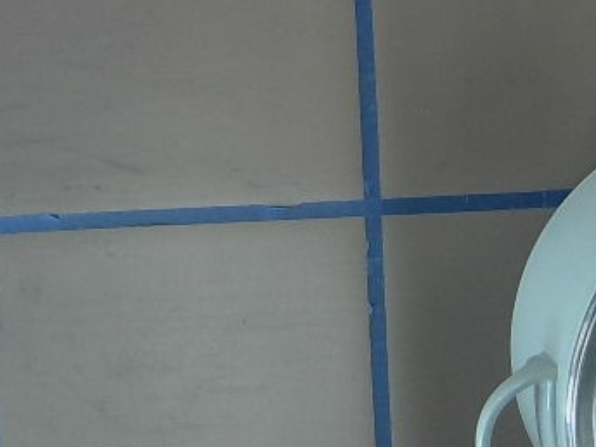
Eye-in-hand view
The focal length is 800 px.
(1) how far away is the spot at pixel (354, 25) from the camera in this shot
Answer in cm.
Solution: Its depth is about 45 centimeters.
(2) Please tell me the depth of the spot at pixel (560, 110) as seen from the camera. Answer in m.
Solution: Depth: 0.45 meters.
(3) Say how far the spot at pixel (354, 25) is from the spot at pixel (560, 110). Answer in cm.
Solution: The distance is about 13 centimeters.
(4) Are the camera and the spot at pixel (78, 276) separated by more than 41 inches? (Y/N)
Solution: N.
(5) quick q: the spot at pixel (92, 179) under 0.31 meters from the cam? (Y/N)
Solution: N.
